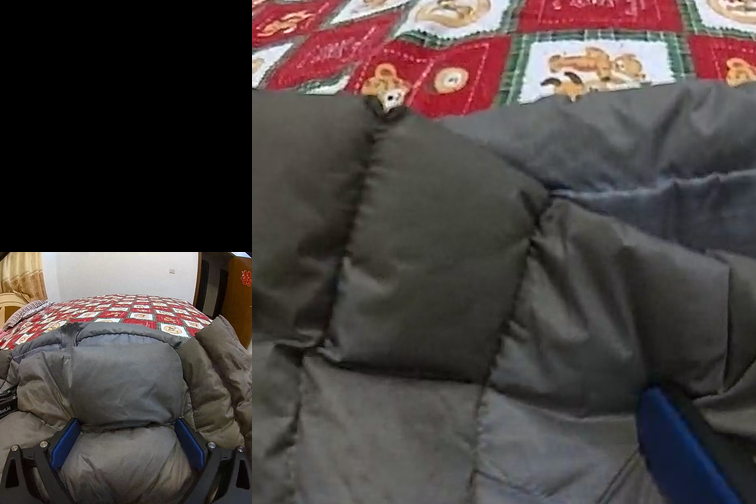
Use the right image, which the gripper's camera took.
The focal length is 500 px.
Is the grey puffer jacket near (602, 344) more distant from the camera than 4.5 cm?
yes
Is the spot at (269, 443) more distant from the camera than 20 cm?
no
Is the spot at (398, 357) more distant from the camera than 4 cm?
yes
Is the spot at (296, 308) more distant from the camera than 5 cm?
yes
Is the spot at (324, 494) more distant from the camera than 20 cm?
no
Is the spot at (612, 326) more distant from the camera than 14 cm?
no
